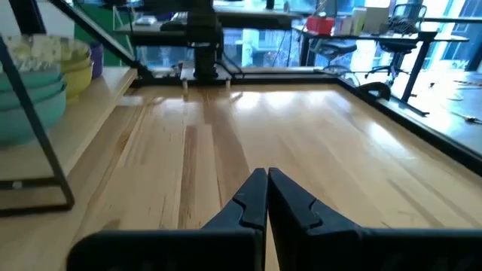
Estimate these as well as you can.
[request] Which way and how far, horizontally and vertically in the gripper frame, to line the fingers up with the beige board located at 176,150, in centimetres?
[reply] Move the gripper 11.3 cm left and 9.1 cm down.
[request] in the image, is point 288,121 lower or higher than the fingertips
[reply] In the image, point 288,121 appears higher than the fingertips.
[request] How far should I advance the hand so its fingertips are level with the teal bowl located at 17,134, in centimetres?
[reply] About 14.6 cm along the axis.
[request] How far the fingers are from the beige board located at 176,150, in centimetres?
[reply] I estimate 28.2 cm.
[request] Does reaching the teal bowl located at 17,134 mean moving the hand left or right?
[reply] Easy: left.
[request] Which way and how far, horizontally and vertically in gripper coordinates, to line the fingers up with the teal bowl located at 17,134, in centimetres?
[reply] In the end effector's frame, pointing the fingers straight at the teal bowl located at 17,134 calls for a shift of 25.2 cm left and 3.2 cm down.
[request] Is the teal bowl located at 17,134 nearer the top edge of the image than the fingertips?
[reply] Yes.
